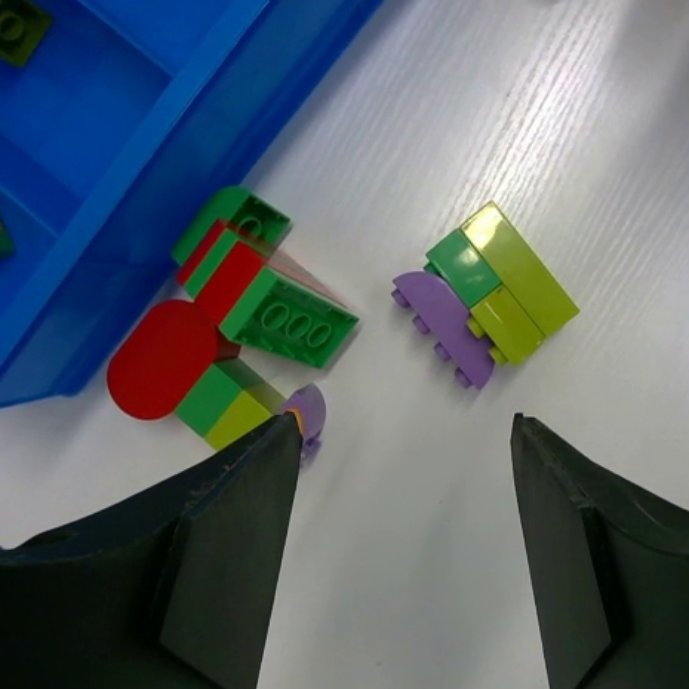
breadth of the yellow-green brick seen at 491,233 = 19 mm.
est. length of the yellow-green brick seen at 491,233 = 62 mm.
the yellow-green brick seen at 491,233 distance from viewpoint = 257 mm.
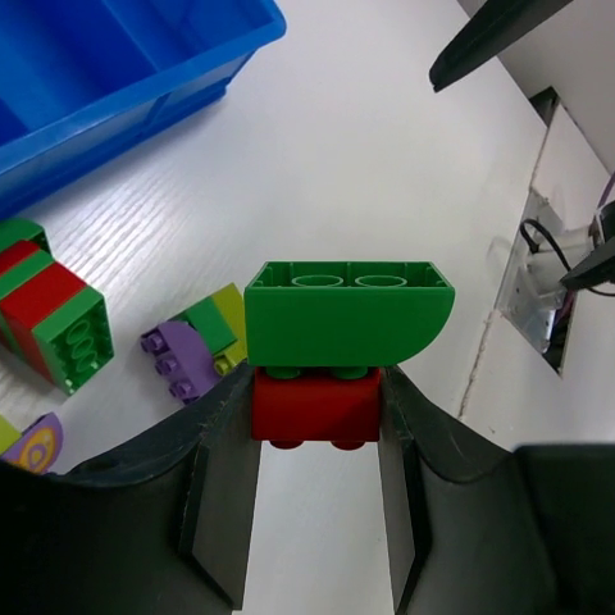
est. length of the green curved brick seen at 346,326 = 46 mm.
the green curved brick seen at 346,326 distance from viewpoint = 115 mm.
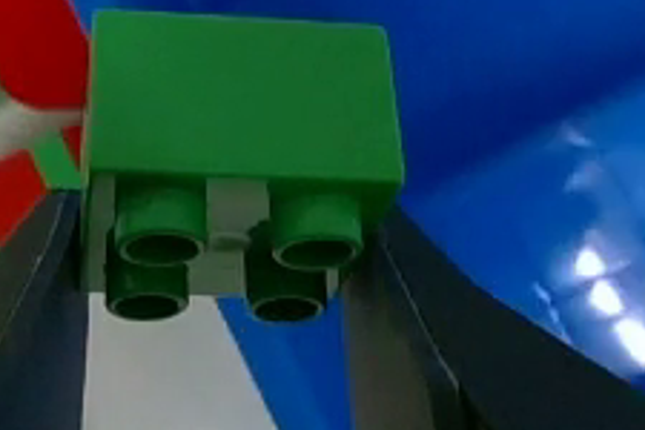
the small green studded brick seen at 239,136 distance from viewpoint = 117 mm.
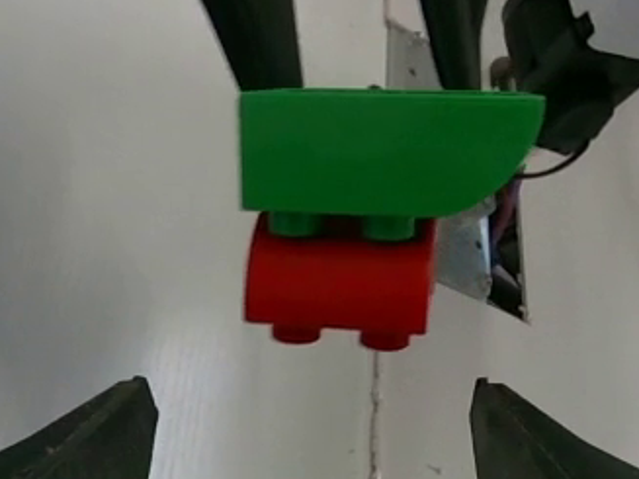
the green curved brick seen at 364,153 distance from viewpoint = 122 mm.
